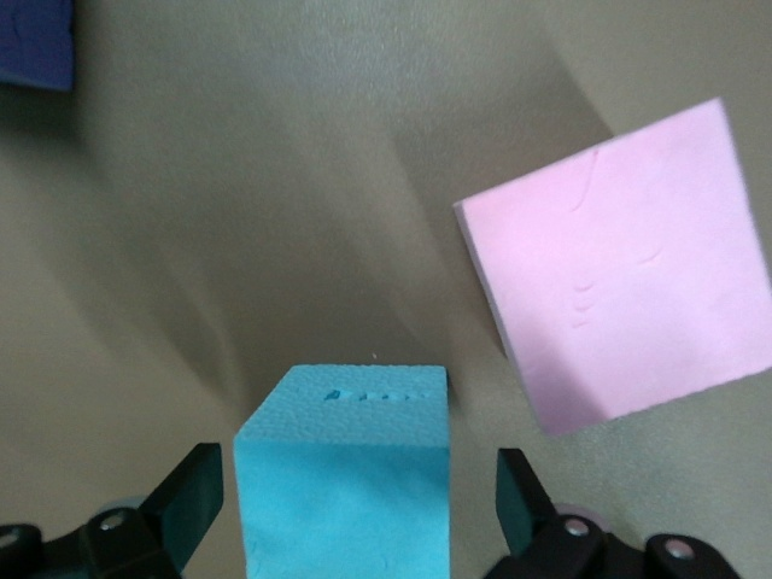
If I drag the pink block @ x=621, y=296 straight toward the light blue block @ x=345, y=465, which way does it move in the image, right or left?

left

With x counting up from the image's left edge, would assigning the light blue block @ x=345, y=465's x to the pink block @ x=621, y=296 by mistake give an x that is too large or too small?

too small

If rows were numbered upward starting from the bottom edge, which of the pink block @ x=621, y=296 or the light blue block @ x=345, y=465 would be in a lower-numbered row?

the light blue block

